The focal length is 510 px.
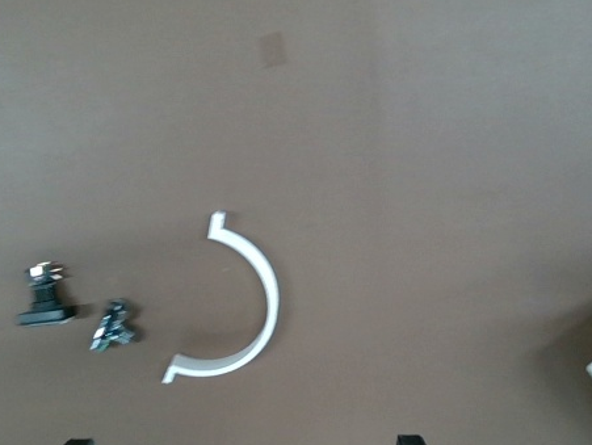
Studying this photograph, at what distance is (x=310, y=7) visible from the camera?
0.499 meters

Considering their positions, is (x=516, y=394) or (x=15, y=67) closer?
(x=15, y=67)

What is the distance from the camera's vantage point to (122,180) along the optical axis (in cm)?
52.6

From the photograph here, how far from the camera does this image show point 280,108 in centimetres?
51.4

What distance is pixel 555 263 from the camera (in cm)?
53.9

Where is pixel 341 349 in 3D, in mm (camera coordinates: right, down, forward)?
(51, 141, 555)

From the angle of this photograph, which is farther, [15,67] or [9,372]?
[9,372]

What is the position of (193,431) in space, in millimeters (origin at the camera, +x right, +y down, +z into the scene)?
(-119, 242, 571)

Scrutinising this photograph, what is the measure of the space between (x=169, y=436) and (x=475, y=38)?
0.536 meters

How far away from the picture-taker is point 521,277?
1.775 feet

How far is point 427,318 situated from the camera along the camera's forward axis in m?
0.548

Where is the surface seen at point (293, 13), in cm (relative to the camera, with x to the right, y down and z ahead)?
(-0.3, -19.9, 50.0)

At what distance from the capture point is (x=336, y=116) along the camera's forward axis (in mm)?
515

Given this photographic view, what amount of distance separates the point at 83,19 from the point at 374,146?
0.312 meters

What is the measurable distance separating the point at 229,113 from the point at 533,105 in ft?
0.987

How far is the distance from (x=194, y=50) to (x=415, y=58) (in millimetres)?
215

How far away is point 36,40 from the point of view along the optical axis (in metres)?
0.503

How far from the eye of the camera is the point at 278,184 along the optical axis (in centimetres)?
52.6

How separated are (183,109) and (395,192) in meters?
0.231

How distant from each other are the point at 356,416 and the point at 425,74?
0.374 metres

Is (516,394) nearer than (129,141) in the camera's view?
No
